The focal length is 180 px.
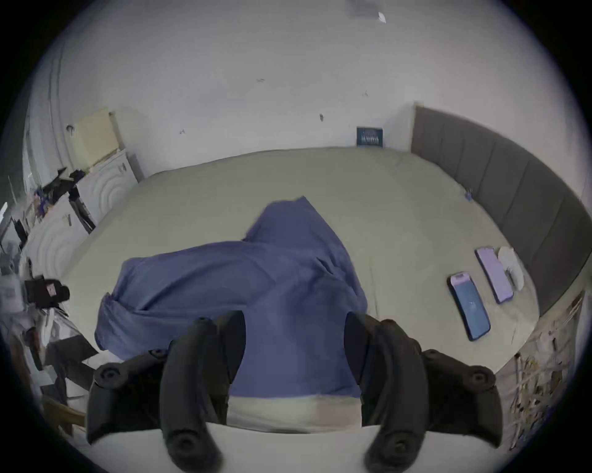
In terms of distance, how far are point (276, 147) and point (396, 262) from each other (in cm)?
100.9

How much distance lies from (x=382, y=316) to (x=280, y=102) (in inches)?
44.55

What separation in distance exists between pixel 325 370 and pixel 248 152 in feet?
3.92

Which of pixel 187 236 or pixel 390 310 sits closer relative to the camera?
pixel 390 310

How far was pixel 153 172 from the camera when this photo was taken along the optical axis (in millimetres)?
1146

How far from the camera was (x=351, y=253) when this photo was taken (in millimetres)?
358

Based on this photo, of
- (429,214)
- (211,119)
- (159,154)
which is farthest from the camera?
(159,154)

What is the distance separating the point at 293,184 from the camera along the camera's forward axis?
23.75 inches

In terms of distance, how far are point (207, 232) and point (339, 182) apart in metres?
0.46

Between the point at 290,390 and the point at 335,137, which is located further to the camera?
the point at 335,137

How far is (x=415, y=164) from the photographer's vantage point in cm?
66.8

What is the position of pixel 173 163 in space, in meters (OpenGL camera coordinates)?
(-0.983, 0.587, -1.102)

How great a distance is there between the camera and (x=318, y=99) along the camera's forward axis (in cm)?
82.2

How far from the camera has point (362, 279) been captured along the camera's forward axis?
31.1 cm

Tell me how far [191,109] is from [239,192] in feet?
2.92

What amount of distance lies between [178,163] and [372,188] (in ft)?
4.52

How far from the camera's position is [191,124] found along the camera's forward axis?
2.989 ft

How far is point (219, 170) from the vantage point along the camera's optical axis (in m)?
0.85

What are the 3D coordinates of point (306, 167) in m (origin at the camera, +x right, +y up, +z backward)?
(0.045, 0.297, -0.715)

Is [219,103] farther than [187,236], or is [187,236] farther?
[219,103]

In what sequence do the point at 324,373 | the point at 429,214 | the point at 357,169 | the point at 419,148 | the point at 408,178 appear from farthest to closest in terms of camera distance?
the point at 419,148 → the point at 357,169 → the point at 408,178 → the point at 429,214 → the point at 324,373

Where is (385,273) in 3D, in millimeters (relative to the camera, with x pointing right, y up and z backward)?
(176, -72, -312)

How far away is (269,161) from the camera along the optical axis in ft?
2.77
